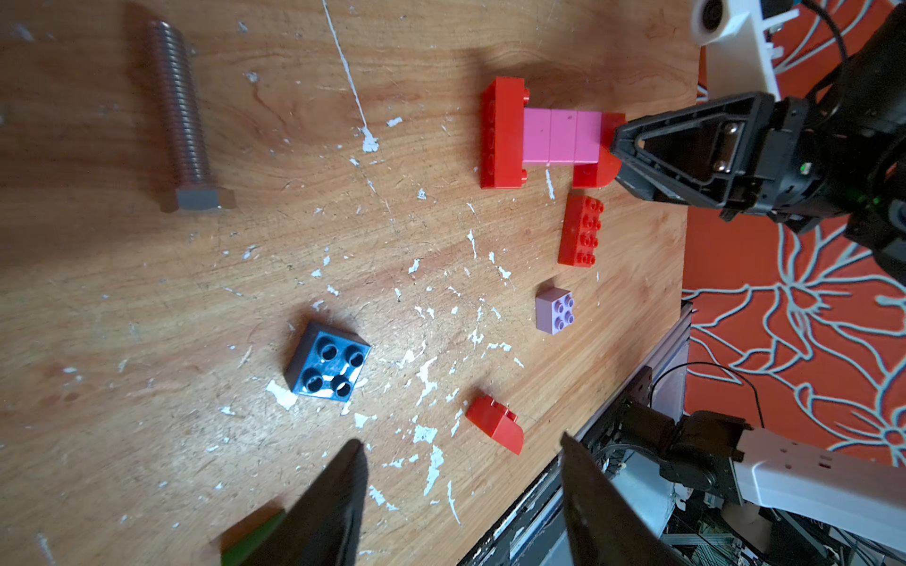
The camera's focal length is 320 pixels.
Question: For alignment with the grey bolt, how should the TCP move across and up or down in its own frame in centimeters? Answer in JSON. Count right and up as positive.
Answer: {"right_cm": -10.6, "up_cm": 8.5}

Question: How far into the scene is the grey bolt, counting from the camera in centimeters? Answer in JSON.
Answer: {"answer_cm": 12.2}

